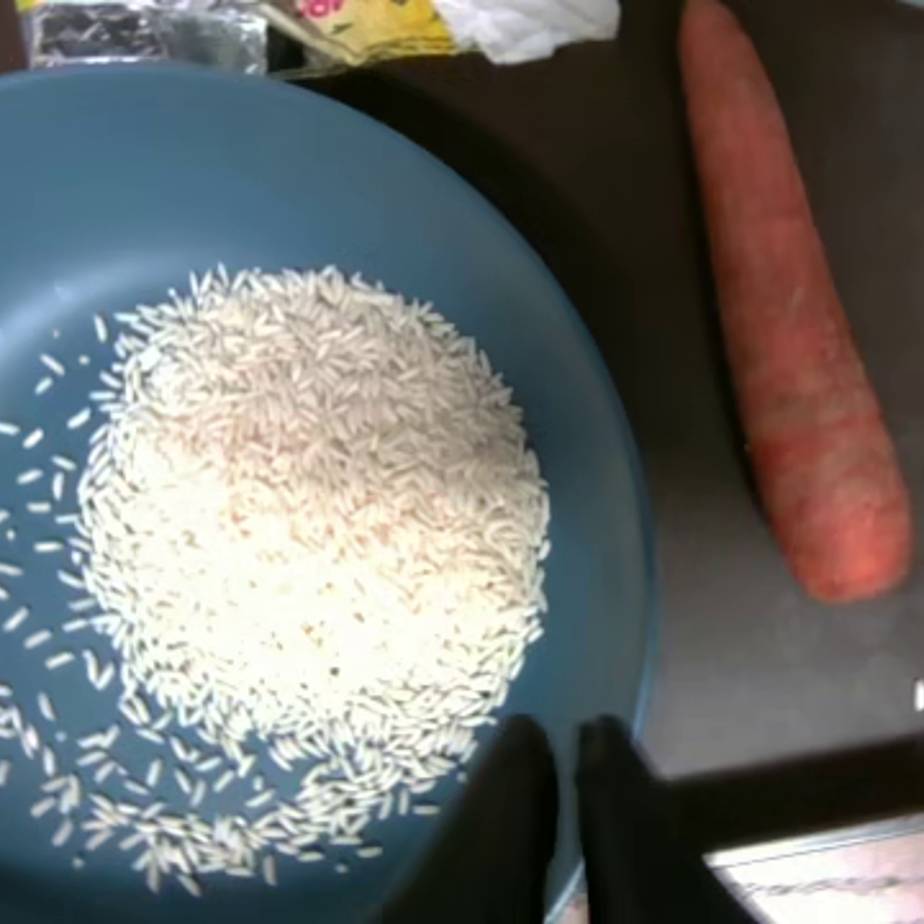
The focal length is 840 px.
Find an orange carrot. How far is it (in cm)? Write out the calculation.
Location: (812, 419)
Endpoints: (723, 316), (833, 281)
Size in the image = √((833 − 723)² + (316 − 281)²) = 115 px
Physical size ≈ 2.3 cm
Depth = focal length × physical size ÷ size in the image = 840 × 2.3 ÷ 115 = 16.8 cm
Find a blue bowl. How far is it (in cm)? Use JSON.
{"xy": [37, 201], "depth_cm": 18.1}
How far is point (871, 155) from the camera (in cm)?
18.9
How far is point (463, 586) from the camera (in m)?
0.189
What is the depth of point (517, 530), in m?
0.189
